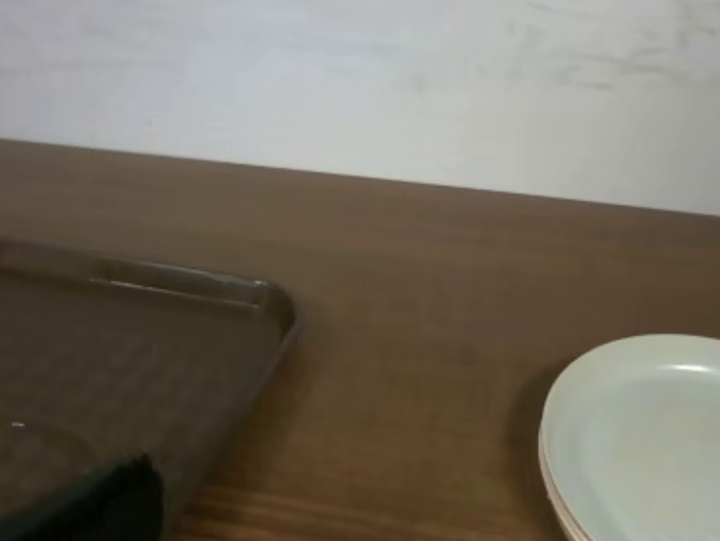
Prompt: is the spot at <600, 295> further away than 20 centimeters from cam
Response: Yes.

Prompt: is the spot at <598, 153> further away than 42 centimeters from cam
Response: Yes.

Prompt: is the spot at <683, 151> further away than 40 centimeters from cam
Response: Yes.

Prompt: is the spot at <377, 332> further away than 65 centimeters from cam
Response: No.

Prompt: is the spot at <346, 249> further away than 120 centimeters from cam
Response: No.

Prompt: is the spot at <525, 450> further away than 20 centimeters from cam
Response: Yes.

